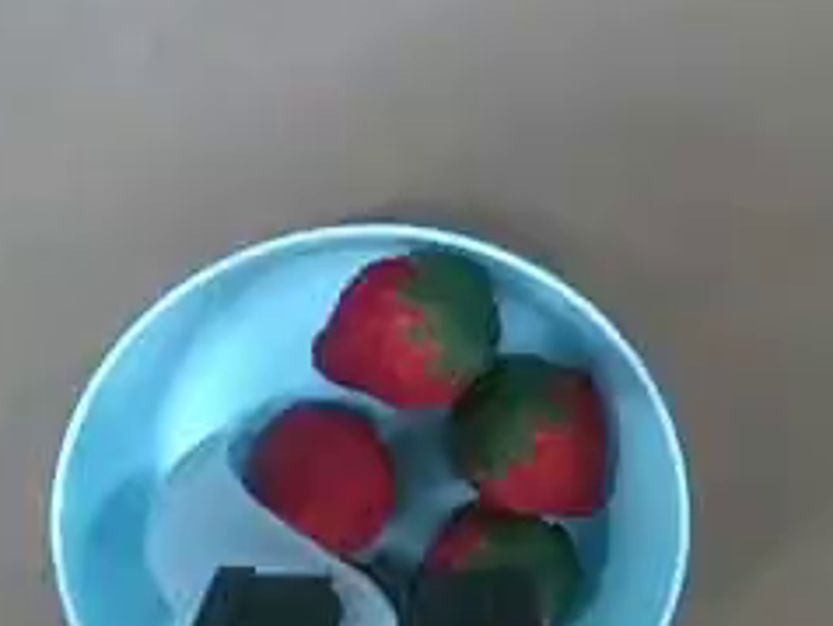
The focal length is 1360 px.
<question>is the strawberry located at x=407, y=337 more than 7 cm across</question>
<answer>no</answer>
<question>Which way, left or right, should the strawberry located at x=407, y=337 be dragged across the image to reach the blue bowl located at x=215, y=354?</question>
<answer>left</answer>
